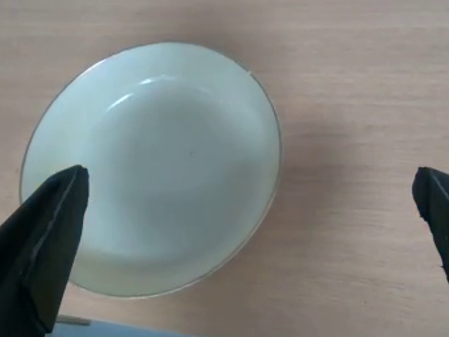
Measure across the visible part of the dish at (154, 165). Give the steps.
Physical span ≈ 12.8 cm
Edge pixels: (91, 66), (220, 267)
Span in pixels = √((220 - 91)² + (267 - 66)²) = 239 px
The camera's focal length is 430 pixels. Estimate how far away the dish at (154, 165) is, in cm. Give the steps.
Depth = focal length · physical span / span in pixels = 430 · 12.8 / 239 = 23.0 cm
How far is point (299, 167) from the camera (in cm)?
21.9
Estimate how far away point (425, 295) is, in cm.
18.6
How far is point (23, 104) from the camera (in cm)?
26.9
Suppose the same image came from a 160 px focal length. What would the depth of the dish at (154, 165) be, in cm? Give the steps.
Depth = focal length · physical span / span in pixels = 160 · 12.8 / 239 = 8.6 cm
